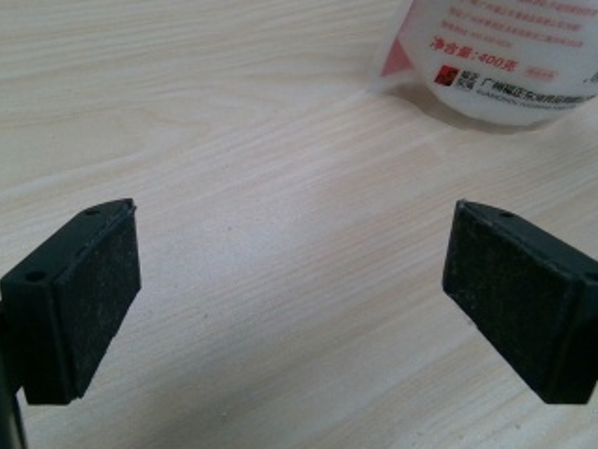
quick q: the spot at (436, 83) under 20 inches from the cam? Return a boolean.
true

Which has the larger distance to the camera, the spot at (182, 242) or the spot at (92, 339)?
That would be the spot at (182, 242).

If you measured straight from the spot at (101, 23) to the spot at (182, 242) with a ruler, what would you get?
My estimate is 5.4 inches.

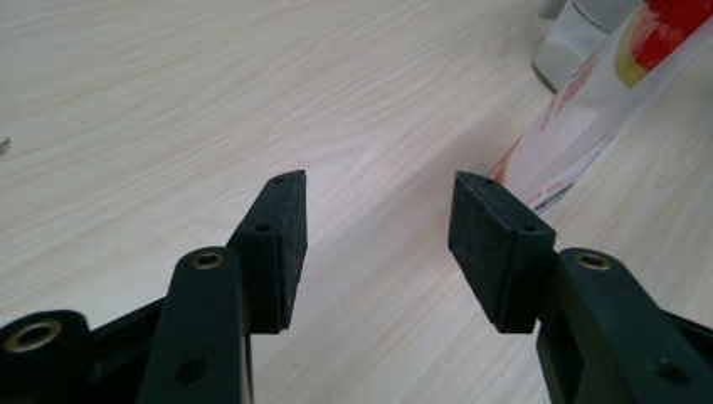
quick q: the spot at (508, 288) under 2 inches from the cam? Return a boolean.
false

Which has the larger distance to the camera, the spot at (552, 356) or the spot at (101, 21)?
That would be the spot at (101, 21).

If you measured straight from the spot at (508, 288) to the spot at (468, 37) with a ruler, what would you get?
My estimate is 14.1 inches.

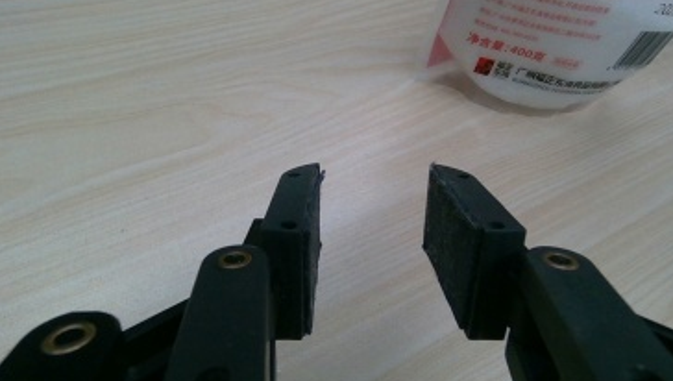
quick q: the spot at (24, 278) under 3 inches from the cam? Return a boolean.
false

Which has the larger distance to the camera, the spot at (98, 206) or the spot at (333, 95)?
That would be the spot at (333, 95).

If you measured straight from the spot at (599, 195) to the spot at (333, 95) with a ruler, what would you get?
My estimate is 5.7 inches.

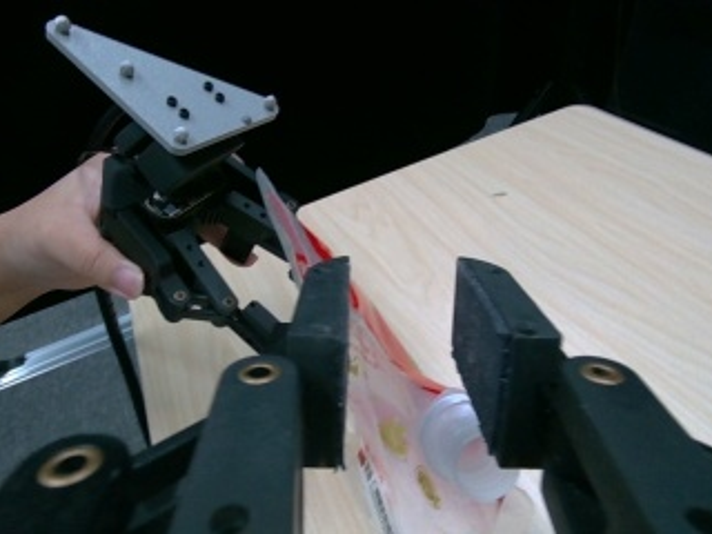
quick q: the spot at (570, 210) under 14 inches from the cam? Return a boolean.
false

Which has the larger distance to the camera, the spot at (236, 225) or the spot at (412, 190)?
That would be the spot at (412, 190).

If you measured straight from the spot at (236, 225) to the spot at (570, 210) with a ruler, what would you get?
My estimate is 13.5 inches.

